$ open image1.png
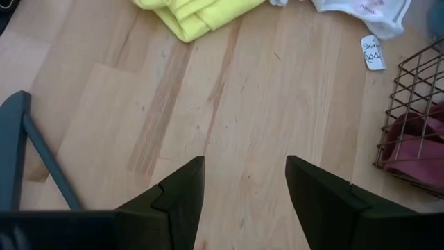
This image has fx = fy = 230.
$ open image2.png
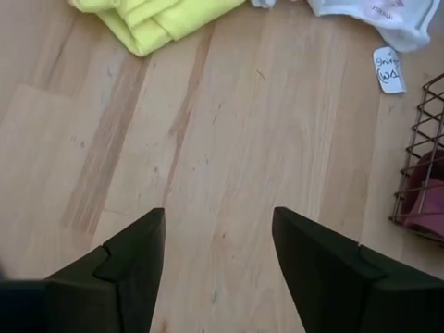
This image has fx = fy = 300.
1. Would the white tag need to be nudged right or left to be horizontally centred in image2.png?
Left.
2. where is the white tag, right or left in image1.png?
Right.
